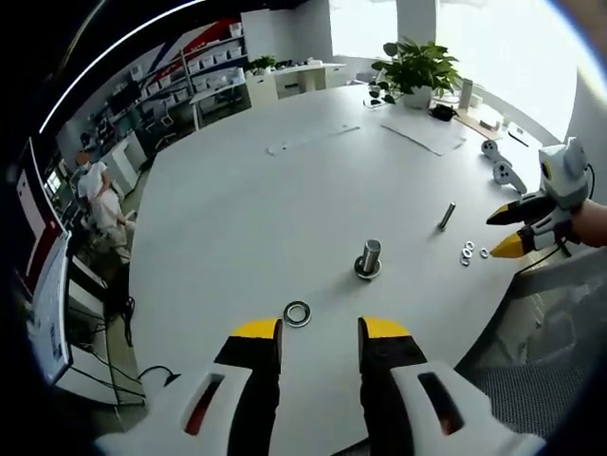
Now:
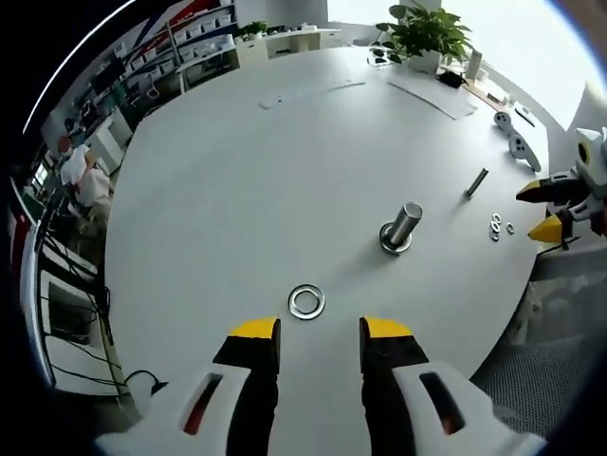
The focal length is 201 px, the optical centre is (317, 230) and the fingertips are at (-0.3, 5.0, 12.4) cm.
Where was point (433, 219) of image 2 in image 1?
[407, 251]
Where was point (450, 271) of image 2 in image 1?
[418, 292]
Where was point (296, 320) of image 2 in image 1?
[290, 327]
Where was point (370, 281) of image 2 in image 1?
[346, 300]
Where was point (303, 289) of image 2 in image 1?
[295, 305]
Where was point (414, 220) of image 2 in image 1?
[376, 253]
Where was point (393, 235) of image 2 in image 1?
[364, 265]
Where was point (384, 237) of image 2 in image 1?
[358, 266]
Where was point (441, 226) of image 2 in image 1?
[414, 256]
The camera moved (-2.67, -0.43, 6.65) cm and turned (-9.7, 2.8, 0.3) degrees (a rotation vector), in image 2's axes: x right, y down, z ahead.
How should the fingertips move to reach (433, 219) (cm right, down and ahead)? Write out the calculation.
In image 1: (407, 251)
Lens distortion: too large to triangulate
Estimated depth ≈ 22.5 cm
Right of the camera ≈ 14.9 cm
Down from the camera ≈ -1.4 cm
Offset = (right, down, depth) − fingertips = (14.9, -1.4, 22.5) − (-0.3, 5.0, 12.4) = (15.2, -6.4, 10.1) cm
Between the fingers? no
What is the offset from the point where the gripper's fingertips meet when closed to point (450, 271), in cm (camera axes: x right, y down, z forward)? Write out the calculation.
In image 1: (418, 292)
Lens distortion: too large to triangulate
Estimated depth ≈ 19.2 cm
Right of the camera ≈ 15.5 cm
Down from the camera ≈ 4.7 cm
Offset = (right, down, depth) − fingertips = (15.5, 4.7, 19.2) − (-0.3, 5.0, 12.4) = (15.8, -0.3, 6.8) cm
Between the fingers? no
